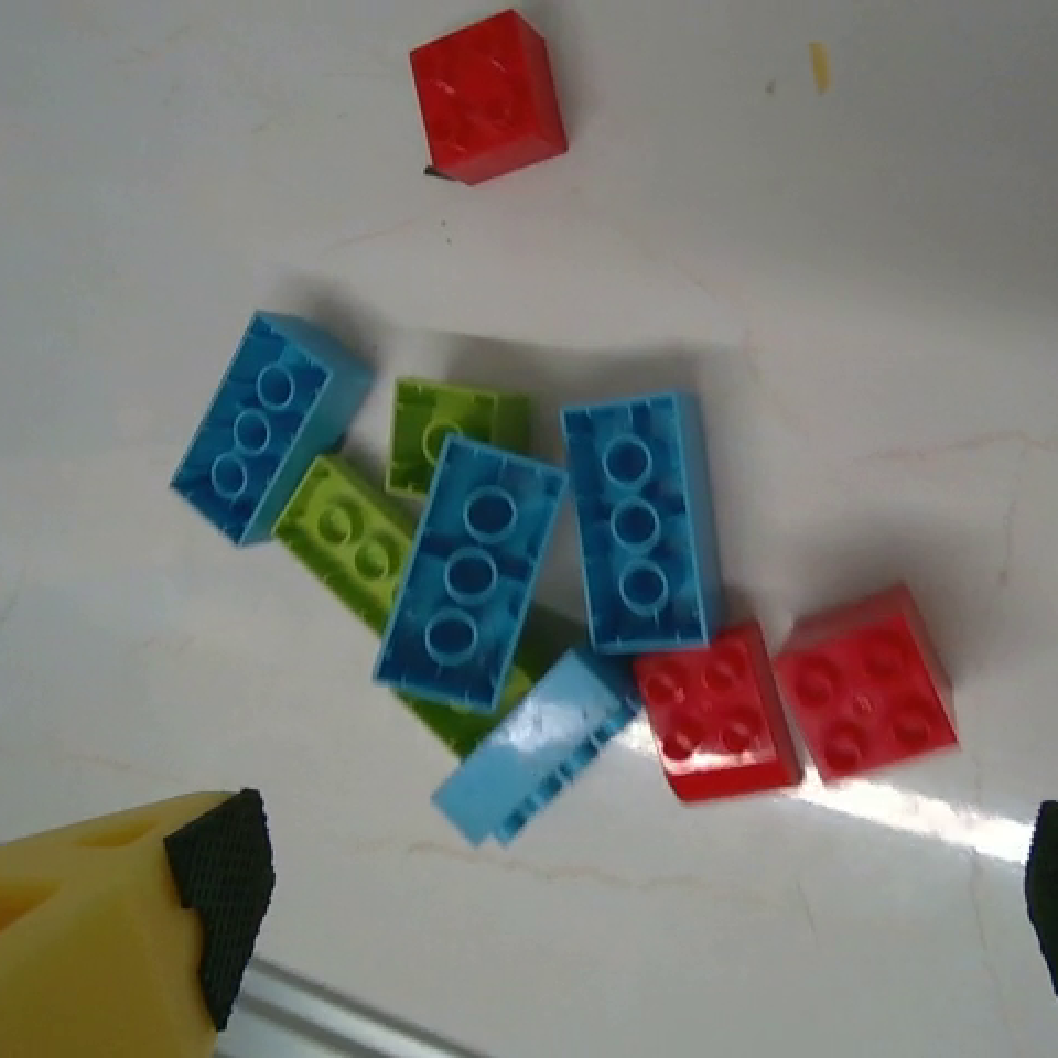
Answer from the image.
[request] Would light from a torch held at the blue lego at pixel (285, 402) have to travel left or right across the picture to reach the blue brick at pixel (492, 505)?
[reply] right
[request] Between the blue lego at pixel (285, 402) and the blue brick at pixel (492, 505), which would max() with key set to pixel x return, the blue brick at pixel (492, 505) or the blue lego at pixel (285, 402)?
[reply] the blue brick
